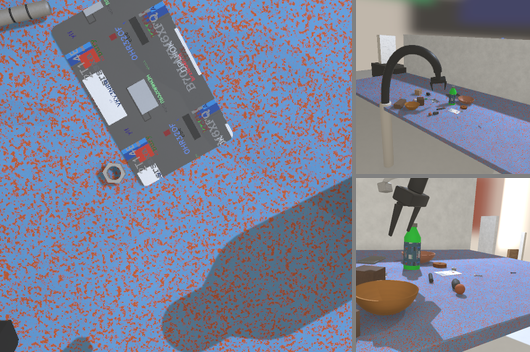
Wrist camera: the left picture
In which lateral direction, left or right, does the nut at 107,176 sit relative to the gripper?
It's left for the nut at 107,176.
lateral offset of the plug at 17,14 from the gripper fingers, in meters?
It comes to 0.09 meters to the left.
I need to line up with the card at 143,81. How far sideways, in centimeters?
Roughly 4 centimeters to the left for the card at 143,81.
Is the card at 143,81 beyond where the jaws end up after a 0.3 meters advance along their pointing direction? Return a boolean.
False
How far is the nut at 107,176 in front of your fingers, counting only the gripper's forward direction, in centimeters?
12 centimeters.
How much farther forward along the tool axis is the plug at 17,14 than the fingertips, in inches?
The plug at 17,14 is 6 inches ahead.
